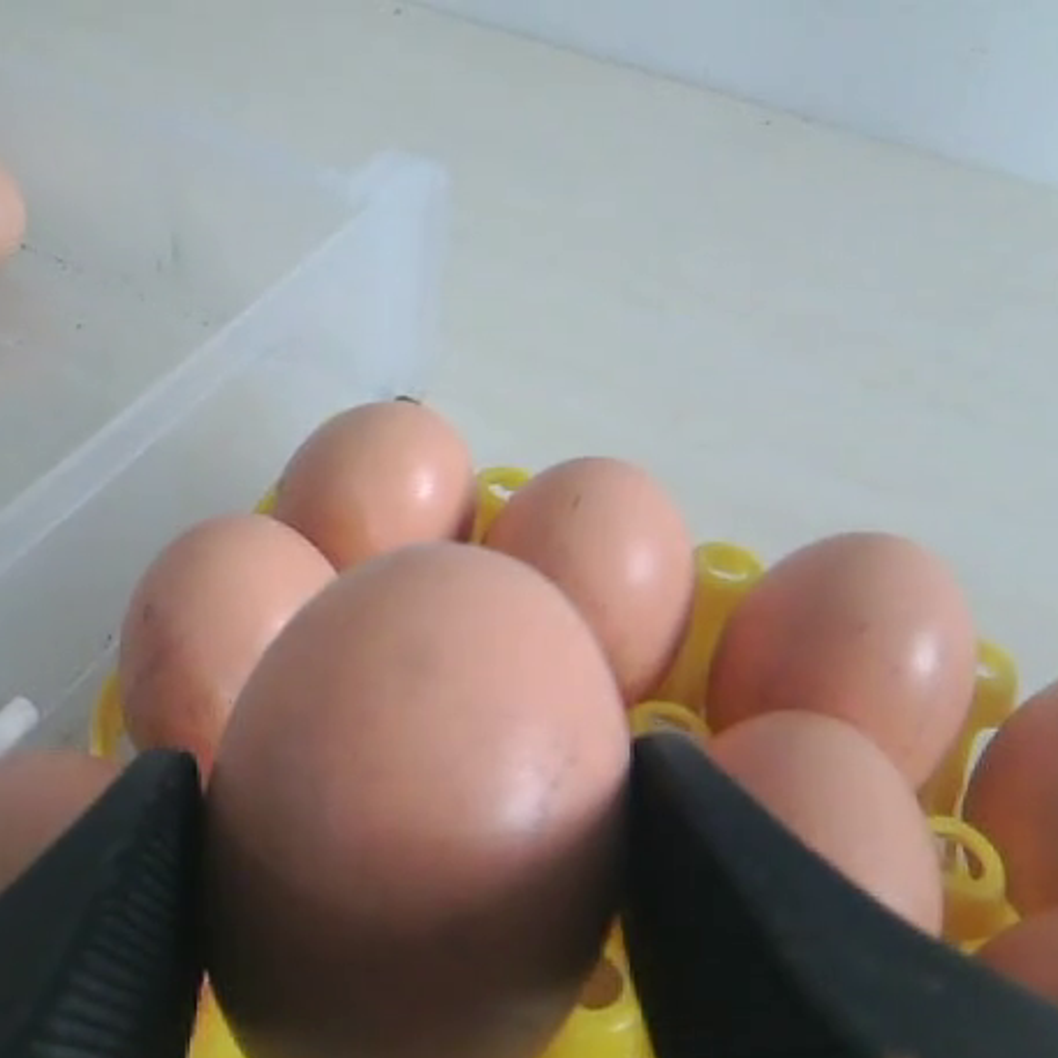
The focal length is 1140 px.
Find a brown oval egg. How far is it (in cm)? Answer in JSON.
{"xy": [415, 792], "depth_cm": 9.5}
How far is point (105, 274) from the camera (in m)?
0.350
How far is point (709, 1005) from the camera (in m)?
0.092
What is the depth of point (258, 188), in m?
0.295
